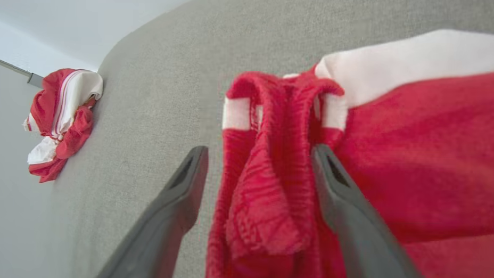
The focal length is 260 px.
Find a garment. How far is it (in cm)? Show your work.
Pixel: (58, 119)
Edges: (30, 110), (88, 136)
Size in the image = √((88 − 30)² + (136 − 110)²) = 64 px
True size ≈ 9.7 cm
Distance from the camera = focal length × true size / size in the image = 260 × 9.7 / 64 = 39.4 cm
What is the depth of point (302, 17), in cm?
21.0
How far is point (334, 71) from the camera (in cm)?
14.9
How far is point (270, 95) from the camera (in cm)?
13.1
